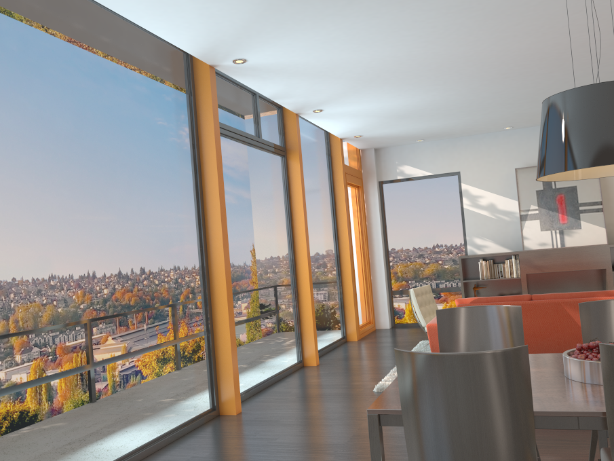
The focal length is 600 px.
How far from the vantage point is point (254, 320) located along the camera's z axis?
20.7 feet

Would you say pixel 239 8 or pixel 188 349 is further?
pixel 188 349

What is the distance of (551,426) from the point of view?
2.19 m

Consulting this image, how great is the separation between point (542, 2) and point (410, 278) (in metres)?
6.38

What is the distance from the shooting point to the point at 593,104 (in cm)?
247

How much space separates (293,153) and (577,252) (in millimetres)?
4577

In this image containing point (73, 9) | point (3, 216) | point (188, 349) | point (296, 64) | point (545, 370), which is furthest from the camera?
point (296, 64)

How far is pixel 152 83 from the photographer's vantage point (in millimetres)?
4901

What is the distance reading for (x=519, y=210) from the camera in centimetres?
959

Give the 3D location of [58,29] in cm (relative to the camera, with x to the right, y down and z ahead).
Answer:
(-162, -131, 392)

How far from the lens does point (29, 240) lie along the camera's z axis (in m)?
3.51

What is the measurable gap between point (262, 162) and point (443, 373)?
5.09 m

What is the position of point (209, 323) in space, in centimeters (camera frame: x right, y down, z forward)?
(-87, 83, 535)

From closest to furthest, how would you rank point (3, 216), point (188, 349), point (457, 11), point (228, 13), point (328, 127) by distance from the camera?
point (3, 216) → point (228, 13) → point (457, 11) → point (188, 349) → point (328, 127)

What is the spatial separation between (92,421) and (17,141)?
1.82m

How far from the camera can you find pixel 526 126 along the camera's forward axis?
9717mm

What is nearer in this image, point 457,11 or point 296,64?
point 457,11

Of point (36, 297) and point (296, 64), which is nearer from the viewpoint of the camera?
point (36, 297)

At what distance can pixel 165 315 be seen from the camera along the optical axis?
4.76 m

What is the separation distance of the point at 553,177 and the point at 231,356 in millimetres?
3351

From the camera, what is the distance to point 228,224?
5958mm

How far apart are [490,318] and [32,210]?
278cm

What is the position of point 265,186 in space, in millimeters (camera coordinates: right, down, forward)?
(-476, -507, 6918)
